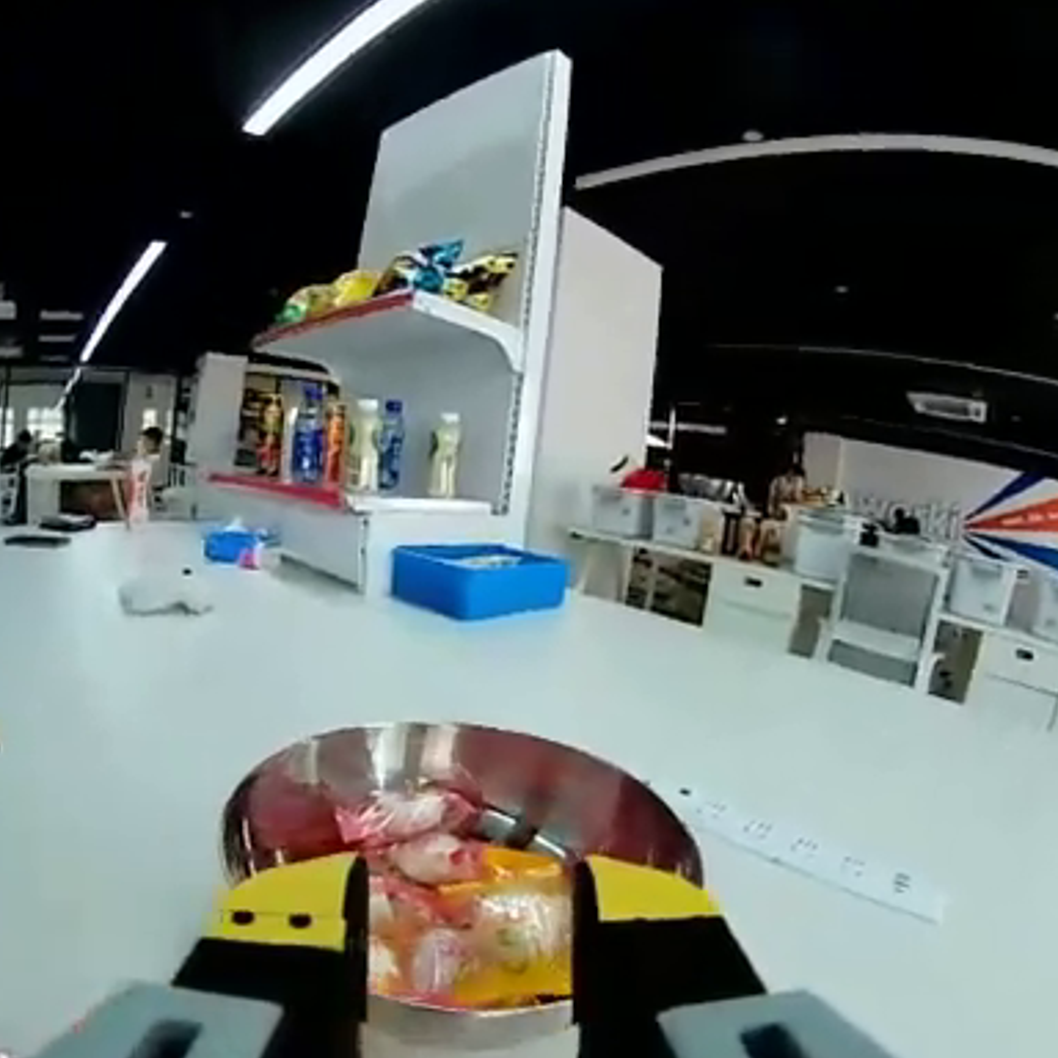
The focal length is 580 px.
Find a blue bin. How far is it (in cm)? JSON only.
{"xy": [428, 574], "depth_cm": 93.5}
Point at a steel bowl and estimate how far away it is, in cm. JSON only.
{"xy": [557, 800], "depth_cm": 29.0}
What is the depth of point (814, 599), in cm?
200.7
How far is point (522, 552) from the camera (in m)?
1.12
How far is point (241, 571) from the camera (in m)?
1.07
